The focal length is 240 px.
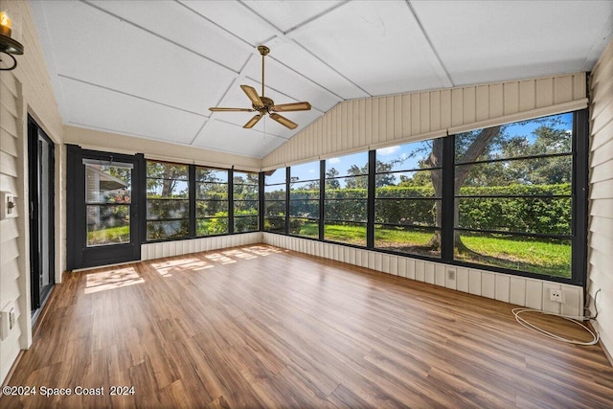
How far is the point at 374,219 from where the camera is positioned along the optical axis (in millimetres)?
4539

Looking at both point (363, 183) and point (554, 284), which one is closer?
point (554, 284)

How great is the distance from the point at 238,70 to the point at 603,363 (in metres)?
5.09

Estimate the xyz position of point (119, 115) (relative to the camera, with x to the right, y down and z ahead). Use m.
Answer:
(-3.36, -1.60, 4.25)

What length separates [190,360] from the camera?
1.94 meters

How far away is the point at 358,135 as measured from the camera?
4746mm

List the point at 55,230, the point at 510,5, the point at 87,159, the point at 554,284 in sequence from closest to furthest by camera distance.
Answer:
the point at 510,5 → the point at 554,284 → the point at 55,230 → the point at 87,159

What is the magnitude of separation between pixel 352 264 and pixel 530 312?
2.65 meters

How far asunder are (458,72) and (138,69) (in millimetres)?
4312

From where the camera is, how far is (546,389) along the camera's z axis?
167cm

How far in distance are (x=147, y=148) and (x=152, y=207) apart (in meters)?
1.27

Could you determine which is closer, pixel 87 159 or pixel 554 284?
pixel 554 284

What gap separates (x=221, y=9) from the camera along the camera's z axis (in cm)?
243

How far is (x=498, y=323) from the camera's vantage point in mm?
2555

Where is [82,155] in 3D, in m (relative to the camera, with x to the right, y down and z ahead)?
(-4.17, -0.91, 4.41)

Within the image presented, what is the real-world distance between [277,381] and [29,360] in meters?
2.04

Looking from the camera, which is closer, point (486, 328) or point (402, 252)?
point (486, 328)

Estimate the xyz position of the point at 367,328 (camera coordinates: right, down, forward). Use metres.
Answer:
(0.63, 1.29, 2.47)

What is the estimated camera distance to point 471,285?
3.35 metres

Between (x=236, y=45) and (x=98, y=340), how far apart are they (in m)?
3.62

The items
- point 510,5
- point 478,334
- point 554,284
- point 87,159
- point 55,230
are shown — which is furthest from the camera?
point 87,159

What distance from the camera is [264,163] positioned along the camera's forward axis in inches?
282

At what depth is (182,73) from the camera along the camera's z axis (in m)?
3.51
